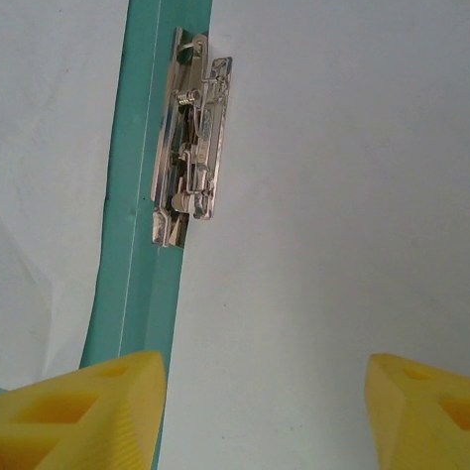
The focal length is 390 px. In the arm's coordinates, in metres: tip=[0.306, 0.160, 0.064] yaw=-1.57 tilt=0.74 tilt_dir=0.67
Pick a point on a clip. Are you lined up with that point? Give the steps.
Clip: at (190, 152)
Spot straight below the gripper: (335, 339)
Gap right in the image: about -0.066 m
Gap up in the image: about 0.076 m
Image right, in the arm's axes = (cos(yaw), sin(yaw)) = (cos(-1.57), sin(-1.57)) = (0.001, -1.000)
Image up, in the arm's axes = (-sin(yaw), cos(yaw)) = (1.000, 0.001)
Move = gap right * image right + gap up * image up = -0.066 * (0.001, -1.000) + 0.076 * (1.000, 0.001) = (0.076, 0.066) m
Target = tip + move = (0.306, 0.160) + (0.076, 0.066) = (0.382, 0.226) m
Distance to move = sqrt(0.076^2 + 0.066^2) = 0.101 m
Lined up (within 0.02 m)? 0.101 >= 0.02, so no
